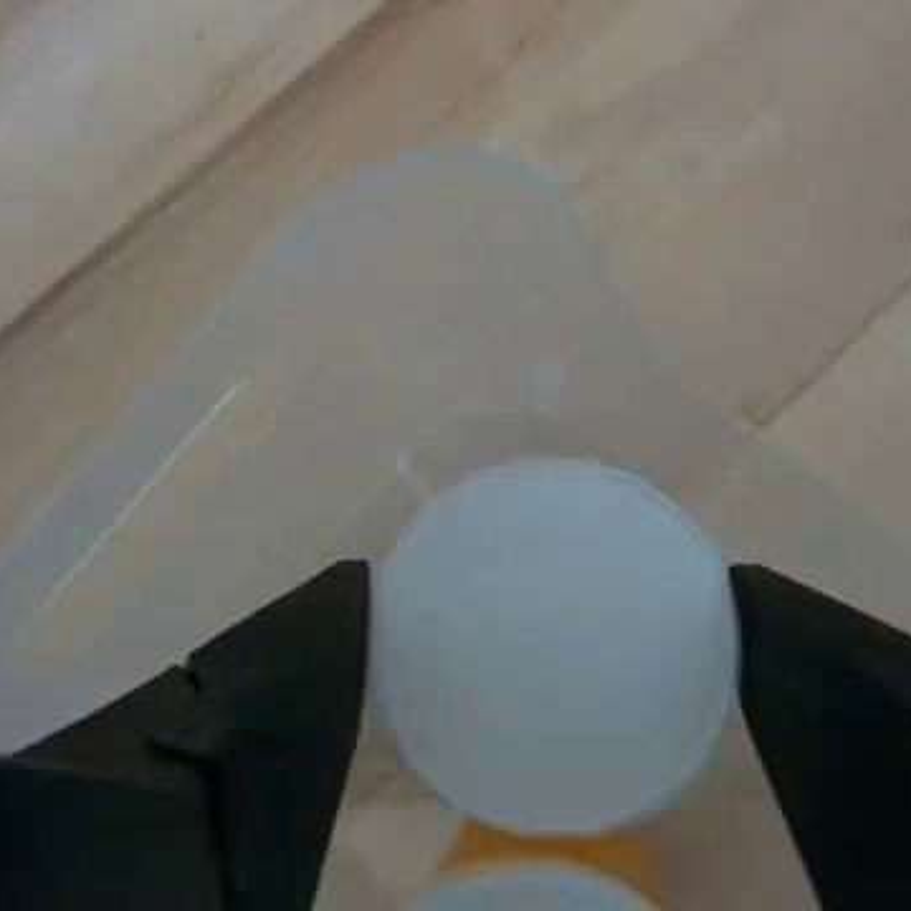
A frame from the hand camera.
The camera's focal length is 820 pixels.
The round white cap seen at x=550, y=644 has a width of 0.042 meters.
